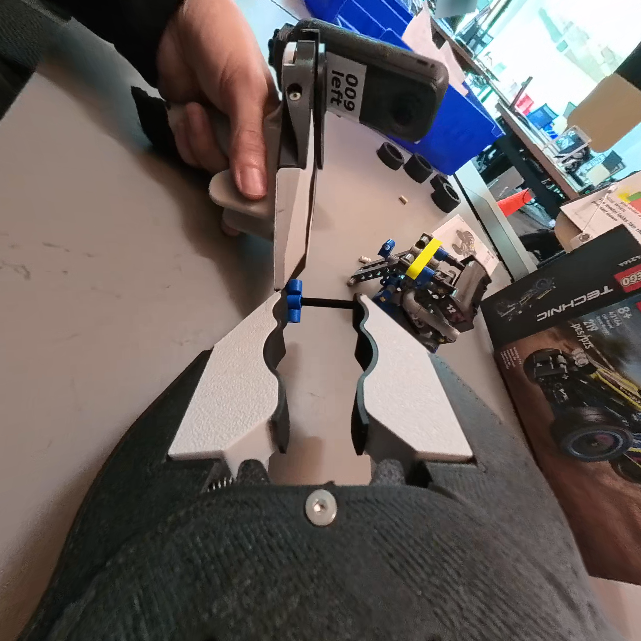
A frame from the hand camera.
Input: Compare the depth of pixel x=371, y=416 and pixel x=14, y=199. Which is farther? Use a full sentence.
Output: Comparing how far pixel x=371, y=416 and pixel x=14, y=199 are from the camera, the farther is pixel x=14, y=199.
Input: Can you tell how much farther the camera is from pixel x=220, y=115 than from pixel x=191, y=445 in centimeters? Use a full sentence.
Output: Depth-wise, pixel x=220, y=115 exceeds pixel x=191, y=445 by 11.0 centimeters.
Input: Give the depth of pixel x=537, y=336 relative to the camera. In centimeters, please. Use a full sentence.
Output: From the lens, pixel x=537, y=336 is about 27.0 centimeters away.
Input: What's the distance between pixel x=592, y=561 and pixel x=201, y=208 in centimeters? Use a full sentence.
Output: The actual distance between pixel x=592, y=561 and pixel x=201, y=208 is close to 39.3 centimeters.
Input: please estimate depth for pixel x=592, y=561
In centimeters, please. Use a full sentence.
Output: Along the camera's viewing axis, pixel x=592, y=561 is 20.6 centimeters out.
